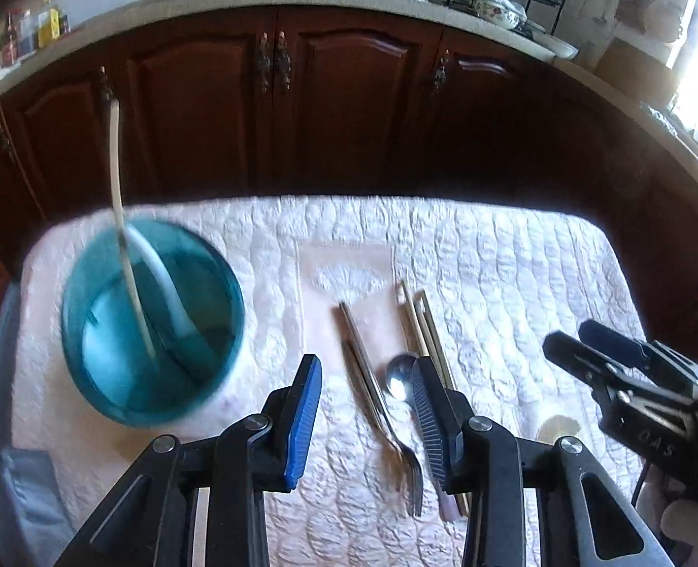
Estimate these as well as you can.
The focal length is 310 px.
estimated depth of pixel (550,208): 0.817 meters.
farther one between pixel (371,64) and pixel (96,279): Pixel (371,64).
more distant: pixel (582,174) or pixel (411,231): Pixel (582,174).
